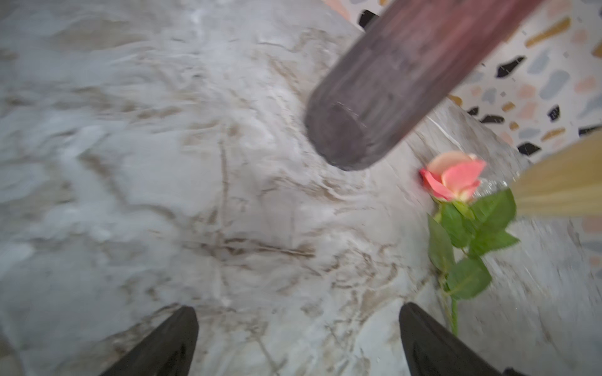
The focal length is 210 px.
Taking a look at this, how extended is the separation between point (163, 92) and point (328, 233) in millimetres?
186

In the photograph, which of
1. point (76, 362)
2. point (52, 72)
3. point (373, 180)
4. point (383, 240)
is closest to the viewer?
point (76, 362)

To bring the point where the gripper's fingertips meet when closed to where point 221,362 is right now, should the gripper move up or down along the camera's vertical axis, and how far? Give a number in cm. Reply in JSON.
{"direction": "down", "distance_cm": 5.1}

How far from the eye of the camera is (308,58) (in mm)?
276

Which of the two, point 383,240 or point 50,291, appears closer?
point 50,291

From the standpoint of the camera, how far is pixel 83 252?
0.415 feet

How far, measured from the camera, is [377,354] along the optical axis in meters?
0.184

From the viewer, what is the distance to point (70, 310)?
0.116 meters

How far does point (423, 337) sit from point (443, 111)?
43.4 cm

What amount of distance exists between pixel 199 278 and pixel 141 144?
103mm

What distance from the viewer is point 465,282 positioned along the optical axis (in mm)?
219

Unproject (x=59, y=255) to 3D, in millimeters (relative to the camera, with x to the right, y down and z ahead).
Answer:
(-138, 32, 122)

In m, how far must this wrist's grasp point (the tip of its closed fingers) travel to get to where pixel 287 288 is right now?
0.078

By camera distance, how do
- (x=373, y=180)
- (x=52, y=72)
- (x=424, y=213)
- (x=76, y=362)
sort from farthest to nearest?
(x=424, y=213)
(x=373, y=180)
(x=52, y=72)
(x=76, y=362)

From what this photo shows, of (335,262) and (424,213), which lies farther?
(424,213)

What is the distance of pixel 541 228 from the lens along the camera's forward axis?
40.9 centimetres

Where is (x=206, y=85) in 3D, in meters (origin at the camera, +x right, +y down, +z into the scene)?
(-0.085, -0.098, 0.199)

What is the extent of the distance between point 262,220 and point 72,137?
0.459ft

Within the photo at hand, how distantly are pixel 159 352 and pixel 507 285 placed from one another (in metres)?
0.420

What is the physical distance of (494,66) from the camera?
39.9 cm

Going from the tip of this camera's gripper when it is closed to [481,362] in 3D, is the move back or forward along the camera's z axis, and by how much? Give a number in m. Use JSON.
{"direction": "back", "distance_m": 0.034}

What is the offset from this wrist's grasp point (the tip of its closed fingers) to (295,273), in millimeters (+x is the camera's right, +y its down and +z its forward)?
(-1, 10, 82)

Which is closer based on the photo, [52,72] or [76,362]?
[76,362]

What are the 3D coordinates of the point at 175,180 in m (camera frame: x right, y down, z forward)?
(-0.093, -0.011, 0.161)

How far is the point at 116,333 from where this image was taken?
12.1cm

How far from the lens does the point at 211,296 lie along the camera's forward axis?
0.481ft

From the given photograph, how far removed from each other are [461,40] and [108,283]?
258 millimetres
